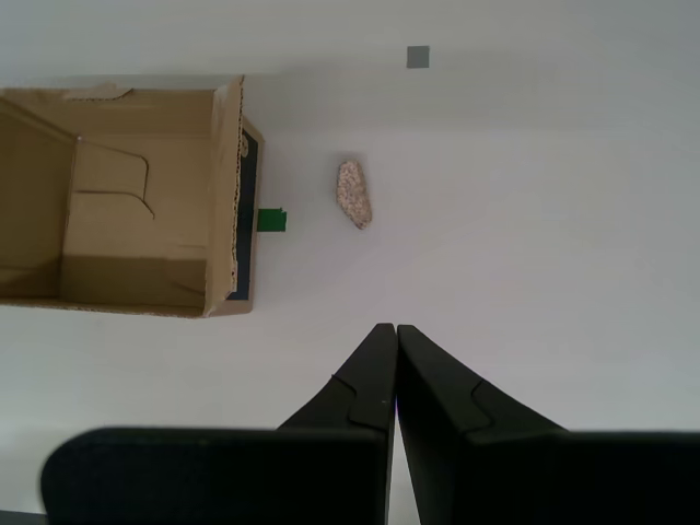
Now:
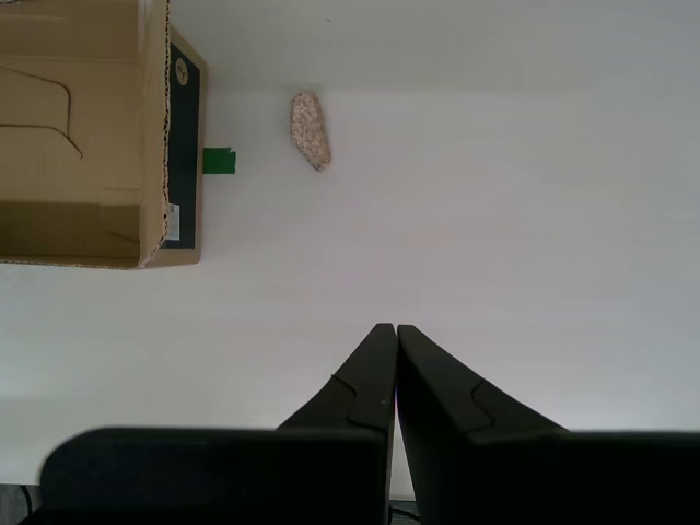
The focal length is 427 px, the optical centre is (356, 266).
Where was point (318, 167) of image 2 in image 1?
[360, 226]
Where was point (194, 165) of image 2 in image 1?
[250, 225]
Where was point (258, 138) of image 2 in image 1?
[307, 200]
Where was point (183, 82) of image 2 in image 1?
[244, 154]
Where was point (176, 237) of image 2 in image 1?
[233, 289]
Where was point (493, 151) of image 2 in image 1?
[523, 210]
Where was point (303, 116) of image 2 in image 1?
[348, 181]
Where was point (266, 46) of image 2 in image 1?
[315, 121]
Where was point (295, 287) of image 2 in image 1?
[338, 335]
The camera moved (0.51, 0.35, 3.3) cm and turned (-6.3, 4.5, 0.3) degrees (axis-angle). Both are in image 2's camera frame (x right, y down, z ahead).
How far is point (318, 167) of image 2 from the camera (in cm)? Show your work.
Match in image 1: (360, 226)
Lens distortion: small
With the camera's turn undone = (360, 226) rotated by (6.3, -4.5, -0.3) degrees = (326, 178)
Shift in y = 178 - 167 = 11 px
Pixels from centre = 178 - 266 = -88 px
Depth = (focal length * move down - pixels from centre * move ahead) / shift = (427 * 0.35 - (-88) * 3.3) / 11 = (149.45 - (-290.4)) / 11 = 439.85 / 11 = 40.0 cm
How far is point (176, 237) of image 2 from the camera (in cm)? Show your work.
Match in image 1: (233, 289)
Lens distortion: small
With the camera's turn undone = (233, 289) rotated by (6.3, -4.5, -0.3) degrees = (196, 243)
Shift in x = 196 - 176 = 20 px
Pixels from centre = 196 - 356 = -160 px
Depth = (focal length * move right - pixels from centre * move ahead) / shift = (427 * 0.51 - (-160) * 3.3) / 20 = (217.77 - (-528)) / 20 = 745.77 / 20 = 37.3 cm
